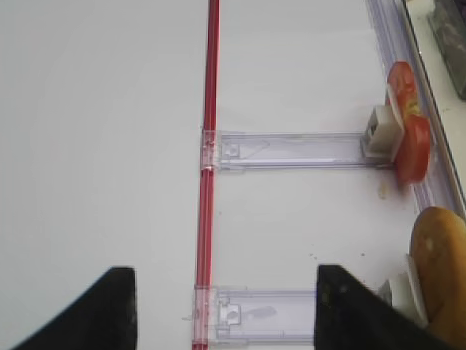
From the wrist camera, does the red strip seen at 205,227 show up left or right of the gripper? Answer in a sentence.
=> To grasp the red strip seen at 205,227, the jaws have to slide left.
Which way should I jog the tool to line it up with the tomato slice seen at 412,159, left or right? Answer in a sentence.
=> With the gripper as reference, the tomato slice seen at 412,159 sits to the right.
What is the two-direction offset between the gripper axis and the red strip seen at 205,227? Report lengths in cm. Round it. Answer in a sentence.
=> To center the red strip seen at 205,227 on the tool axis, the gripper moves 1 cm to the left and 9 cm down.
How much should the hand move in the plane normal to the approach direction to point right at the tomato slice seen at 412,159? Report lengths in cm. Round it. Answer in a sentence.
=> In the gripper frame, pointing the fingers straight at the tomato slice seen at 412,159 calls for a shift of 13 cm to the right and 4 cm down.
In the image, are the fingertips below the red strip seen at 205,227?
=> Yes.
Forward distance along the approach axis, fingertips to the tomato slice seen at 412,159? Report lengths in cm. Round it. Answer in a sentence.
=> The forward offset of the tomato slice seen at 412,159 from the gripper's fingertips along the gripper's pointing direction is 22 cm.
